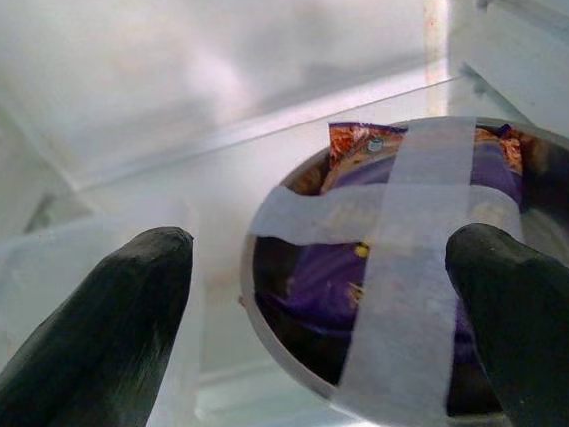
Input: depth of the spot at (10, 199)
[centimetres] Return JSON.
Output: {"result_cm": 33.6}
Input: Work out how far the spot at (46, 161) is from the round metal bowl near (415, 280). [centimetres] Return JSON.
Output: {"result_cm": 35.2}
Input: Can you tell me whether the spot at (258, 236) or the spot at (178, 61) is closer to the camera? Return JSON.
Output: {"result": "spot at (258, 236)"}
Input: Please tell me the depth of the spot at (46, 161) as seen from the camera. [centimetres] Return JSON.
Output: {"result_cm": 37.1}
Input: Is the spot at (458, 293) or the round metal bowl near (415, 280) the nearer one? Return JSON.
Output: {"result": "spot at (458, 293)"}
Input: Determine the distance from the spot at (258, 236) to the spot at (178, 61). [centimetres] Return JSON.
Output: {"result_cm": 19.4}
